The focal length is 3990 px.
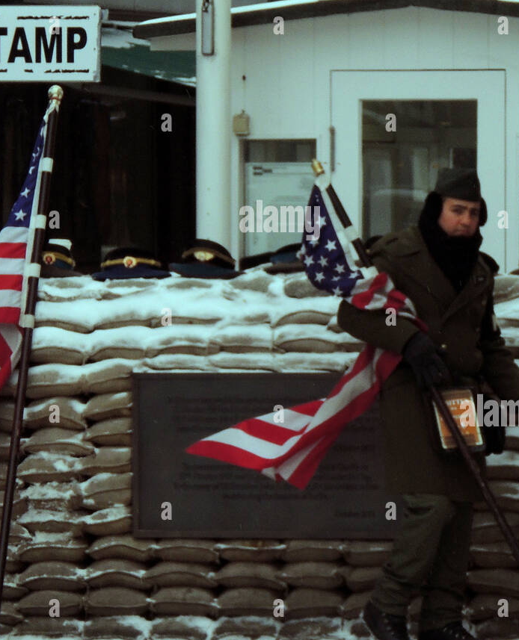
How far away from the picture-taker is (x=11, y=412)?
16045mm

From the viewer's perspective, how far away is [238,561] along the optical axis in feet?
51.6

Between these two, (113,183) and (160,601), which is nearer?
(160,601)

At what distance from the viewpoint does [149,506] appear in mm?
15907

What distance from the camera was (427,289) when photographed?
1490cm

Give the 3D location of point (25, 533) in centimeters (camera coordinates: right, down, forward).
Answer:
(-93, 85, 1590)

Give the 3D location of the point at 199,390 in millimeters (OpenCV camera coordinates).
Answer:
(-240, 280, 15914)

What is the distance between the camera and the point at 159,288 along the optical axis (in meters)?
16.2

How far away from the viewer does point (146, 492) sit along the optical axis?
52.2 feet

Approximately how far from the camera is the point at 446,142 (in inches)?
841

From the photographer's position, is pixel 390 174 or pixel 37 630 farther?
pixel 390 174

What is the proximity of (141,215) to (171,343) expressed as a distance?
22.1m

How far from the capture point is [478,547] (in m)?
15.5

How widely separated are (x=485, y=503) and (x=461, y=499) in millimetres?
748

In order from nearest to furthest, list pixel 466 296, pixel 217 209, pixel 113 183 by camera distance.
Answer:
pixel 466 296
pixel 217 209
pixel 113 183

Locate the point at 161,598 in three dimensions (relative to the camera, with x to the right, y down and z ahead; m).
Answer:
(-0.38, 1.10, 15.75)

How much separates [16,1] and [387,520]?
57.0 feet

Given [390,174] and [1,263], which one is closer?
[1,263]

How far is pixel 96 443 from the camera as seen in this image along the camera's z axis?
15982 millimetres

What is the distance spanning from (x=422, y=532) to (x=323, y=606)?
110 centimetres

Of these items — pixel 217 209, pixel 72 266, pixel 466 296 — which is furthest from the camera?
pixel 217 209

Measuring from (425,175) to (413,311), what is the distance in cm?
687

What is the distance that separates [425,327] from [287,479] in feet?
2.96
